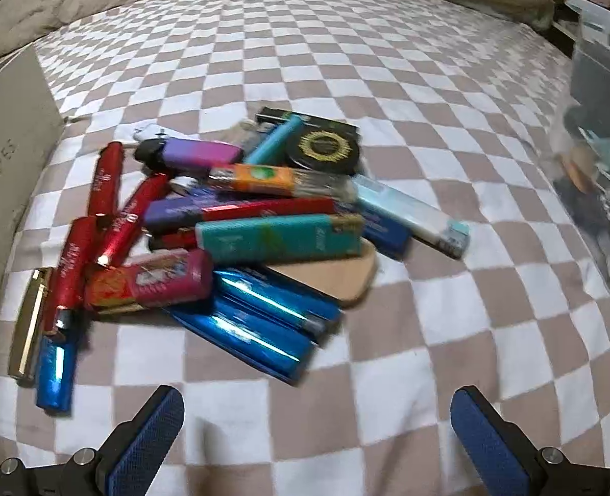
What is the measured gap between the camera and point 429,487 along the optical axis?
0.325ft

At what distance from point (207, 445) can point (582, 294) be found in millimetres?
258

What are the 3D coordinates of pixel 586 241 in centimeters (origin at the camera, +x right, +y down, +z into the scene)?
(24.9, -1.9, 19.8)

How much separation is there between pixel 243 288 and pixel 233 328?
0.067 ft

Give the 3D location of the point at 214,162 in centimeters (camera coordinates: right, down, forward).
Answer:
(-5.5, -5.3, 18.2)

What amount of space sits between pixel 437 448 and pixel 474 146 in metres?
0.242

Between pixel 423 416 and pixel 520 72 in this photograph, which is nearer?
pixel 423 416

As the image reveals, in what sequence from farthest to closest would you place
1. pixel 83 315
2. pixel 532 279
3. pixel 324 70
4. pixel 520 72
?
pixel 520 72 > pixel 324 70 > pixel 532 279 > pixel 83 315

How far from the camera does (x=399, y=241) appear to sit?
0.170 metres

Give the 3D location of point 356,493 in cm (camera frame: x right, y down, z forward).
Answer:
(2.1, 10.0, 10.0)

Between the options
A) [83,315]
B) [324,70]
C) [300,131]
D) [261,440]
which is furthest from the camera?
[324,70]

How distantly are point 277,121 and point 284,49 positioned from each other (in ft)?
0.605

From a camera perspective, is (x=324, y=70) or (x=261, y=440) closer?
(x=261, y=440)

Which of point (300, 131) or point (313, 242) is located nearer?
point (313, 242)

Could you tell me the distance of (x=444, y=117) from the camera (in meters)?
0.264

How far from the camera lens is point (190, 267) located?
13.8 cm

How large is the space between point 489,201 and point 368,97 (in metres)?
0.145

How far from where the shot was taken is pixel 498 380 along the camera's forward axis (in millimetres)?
128

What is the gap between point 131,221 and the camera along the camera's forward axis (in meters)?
0.175

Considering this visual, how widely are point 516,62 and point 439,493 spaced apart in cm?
67.6

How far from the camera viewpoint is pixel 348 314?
0.151m

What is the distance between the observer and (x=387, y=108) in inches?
10.31

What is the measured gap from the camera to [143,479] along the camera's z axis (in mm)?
63
